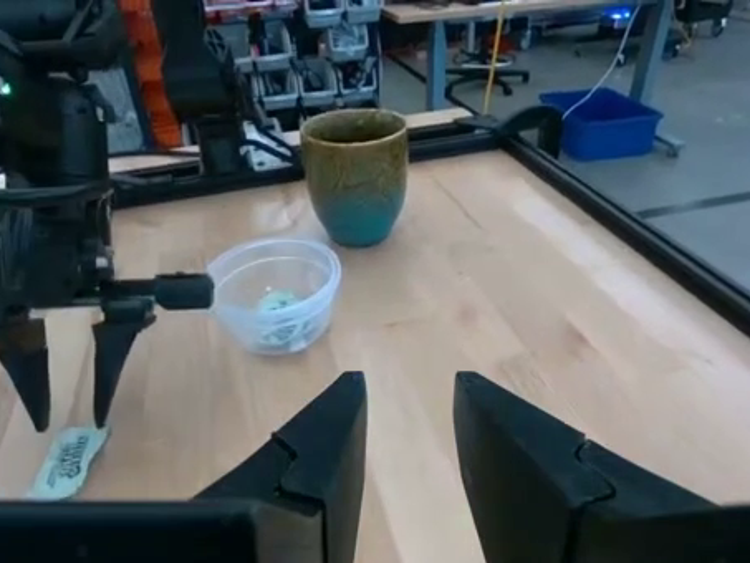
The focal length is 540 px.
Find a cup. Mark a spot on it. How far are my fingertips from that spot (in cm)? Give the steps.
Where the fingertips would meet: at (407, 392), depth ~ 10.9 cm
Cup: at (340, 168), depth ~ 46.1 cm
Forward = object depth - fingertip depth = 46.1 - 10.9 = 35.2 cm
Right of the fingertips ~ -2.4 cm
Down from the fingertips ~ -13.4 cm
Distance = sqrt(forward**2 + right**2 + down**2) = sqrt(35.2**2 + (-2.4)**2 + (-13.4)**2) = 37.7 cm
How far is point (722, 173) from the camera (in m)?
2.430
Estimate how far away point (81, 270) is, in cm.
29.3
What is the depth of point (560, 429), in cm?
7.8
